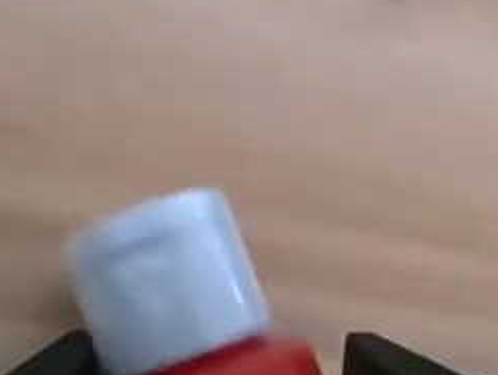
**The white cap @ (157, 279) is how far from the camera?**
About 0.096 metres.

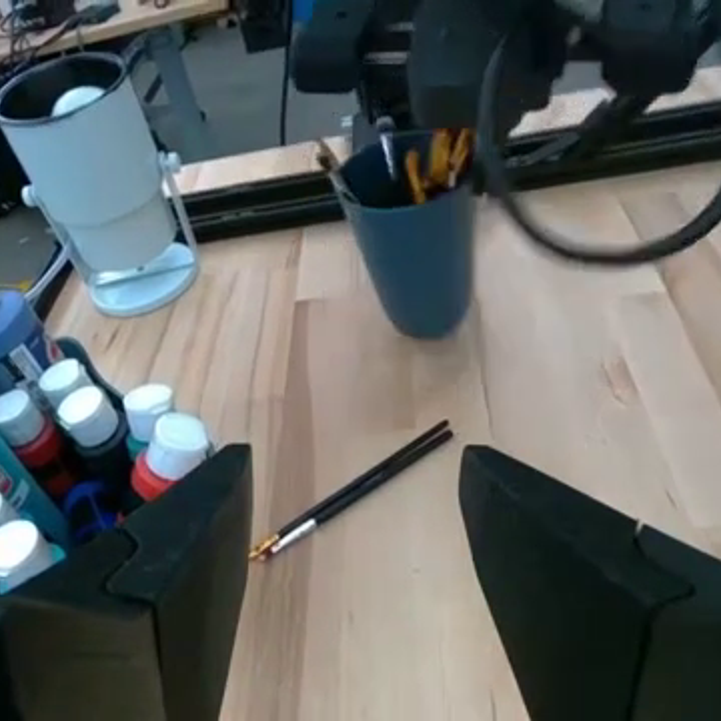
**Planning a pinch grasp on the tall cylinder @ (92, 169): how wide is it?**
Just about 0.107 metres.

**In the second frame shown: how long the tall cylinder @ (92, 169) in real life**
0.218 metres, roughly.

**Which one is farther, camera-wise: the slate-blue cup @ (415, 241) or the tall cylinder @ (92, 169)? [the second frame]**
the tall cylinder

